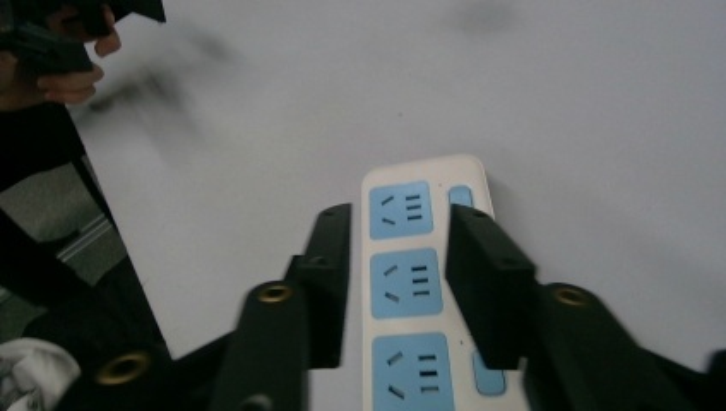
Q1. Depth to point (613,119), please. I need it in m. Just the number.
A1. 0.23

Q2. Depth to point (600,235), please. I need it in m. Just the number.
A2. 0.20

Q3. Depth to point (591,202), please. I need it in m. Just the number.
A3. 0.21

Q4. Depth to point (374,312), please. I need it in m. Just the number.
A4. 0.18

